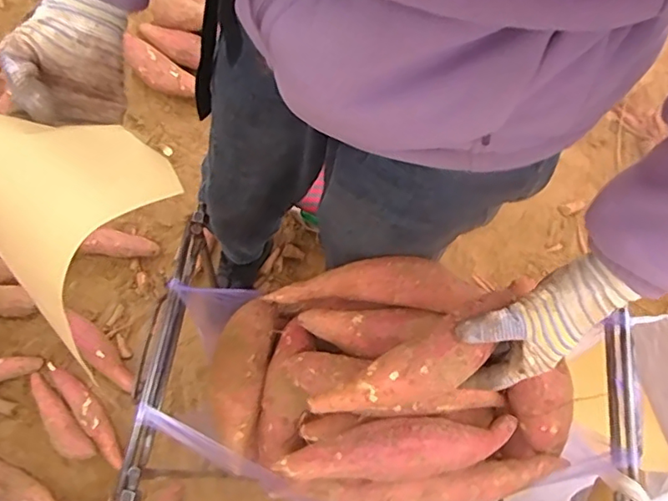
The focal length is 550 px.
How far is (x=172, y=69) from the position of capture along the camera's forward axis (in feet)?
4.708

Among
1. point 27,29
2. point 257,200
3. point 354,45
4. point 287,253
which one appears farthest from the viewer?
point 287,253

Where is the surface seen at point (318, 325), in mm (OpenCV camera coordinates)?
(-17, 81, 591)

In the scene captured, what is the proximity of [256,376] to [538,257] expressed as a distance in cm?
100.0

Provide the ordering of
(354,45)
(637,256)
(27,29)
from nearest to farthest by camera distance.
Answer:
1. (354,45)
2. (637,256)
3. (27,29)

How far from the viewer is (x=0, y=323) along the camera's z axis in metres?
1.230

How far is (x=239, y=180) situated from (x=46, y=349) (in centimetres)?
75.4

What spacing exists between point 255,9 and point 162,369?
1.165ft

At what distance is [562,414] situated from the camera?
1.841ft

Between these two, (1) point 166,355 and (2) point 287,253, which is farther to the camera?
(2) point 287,253

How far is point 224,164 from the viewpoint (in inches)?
29.47

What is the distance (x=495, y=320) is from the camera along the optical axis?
0.448m

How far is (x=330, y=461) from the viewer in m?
0.514

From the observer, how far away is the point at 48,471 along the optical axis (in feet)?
3.577

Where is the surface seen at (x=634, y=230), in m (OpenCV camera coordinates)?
(0.211, -0.014, 0.395)

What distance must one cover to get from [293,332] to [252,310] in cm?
5.9

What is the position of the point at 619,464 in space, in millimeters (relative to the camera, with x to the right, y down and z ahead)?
(266, 200, 517)

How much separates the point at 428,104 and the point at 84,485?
111.4 centimetres

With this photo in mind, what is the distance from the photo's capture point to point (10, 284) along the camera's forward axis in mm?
1246

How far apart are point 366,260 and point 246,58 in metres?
0.250

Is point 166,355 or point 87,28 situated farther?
point 166,355

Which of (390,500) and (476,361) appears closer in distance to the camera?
(476,361)

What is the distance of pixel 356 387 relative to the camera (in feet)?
1.535
